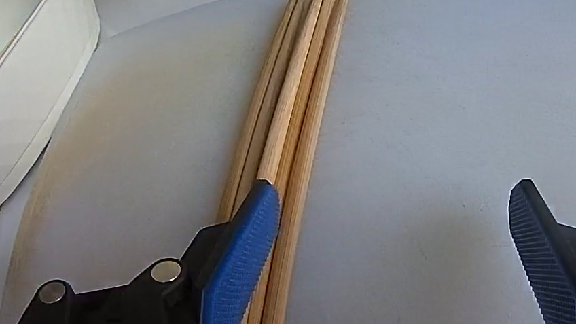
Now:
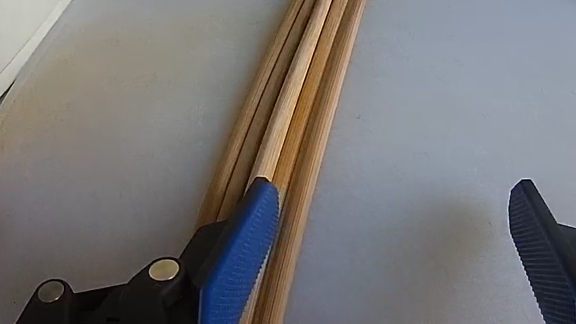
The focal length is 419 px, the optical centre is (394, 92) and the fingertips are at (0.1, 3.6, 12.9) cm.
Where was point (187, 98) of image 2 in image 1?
[198, 127]
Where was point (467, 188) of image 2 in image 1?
[457, 179]
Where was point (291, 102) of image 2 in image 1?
[283, 117]
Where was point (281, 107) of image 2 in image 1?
[275, 123]
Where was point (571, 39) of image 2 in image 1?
[546, 14]
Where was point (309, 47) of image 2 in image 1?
[298, 63]
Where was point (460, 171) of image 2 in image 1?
[447, 162]
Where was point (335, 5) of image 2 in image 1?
[320, 20]
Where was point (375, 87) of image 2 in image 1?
[360, 91]
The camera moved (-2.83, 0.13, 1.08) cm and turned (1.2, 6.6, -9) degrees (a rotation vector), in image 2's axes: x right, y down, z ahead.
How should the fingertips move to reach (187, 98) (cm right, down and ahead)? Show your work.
In image 1: (198, 127)
Lens distortion: noticeable, but triangulation still works here
Corrected for the turn = (198, 127) rotated by (-1.2, -6.6, 9) degrees = (131, 101)
Parallax in x = 131 - 187 = -56 px
Pixels from centre = 131 - 394 = -263 px
Depth = (focal length * move right - pixels from centre * move ahead) / parallax = (419 * (-2.83) - (-263) * 1.08) / (-56) = (-1185.77 - (-284.04)) / (-56) = -901.73 / (-56) = 16.1 cm
Right of the camera ~ -8.6 cm
Down from the camera ~ 0.3 cm
Offset = (right, down, depth) - fingertips = (-8.6, 0.3, 16.1) - (0.1, 3.6, 12.9) = (-8.7, -3.3, 3.2) cm
Between the fingers? no
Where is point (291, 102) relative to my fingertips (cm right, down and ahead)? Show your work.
In image 1: (283, 117)
Lens distortion: small
Corrected for the turn = (283, 117) rotated by (-1.2, -6.6, 9) degrees = (226, 105)
Parallax in x = 226 - 291 = -65 px
Pixels from centre = 226 - 394 = -168 px
Depth = (focal length * move right - pixels from centre * move ahead) / parallax = (419 * (-2.83) - (-168) * 1.08) / (-65) = (-1185.77 - (-181.44)) / (-65) = -1004.33 / (-65) = 15.5 cm
Right of the camera = (x - centre x) * depth / focal length = (291 - 394) * 15.5 / 419 = -3.8 cm
Down from the camera = (y - centre y) * depth / focal length = (102 - 92) * 15.5 / 419 = 0.4 cm
Offset = (right, down, depth) - fingertips = (-3.8, 0.4, 15.5) - (0.1, 3.6, 12.9) = (-3.9, -3.2, 2.6) cm
Between the fingers? no
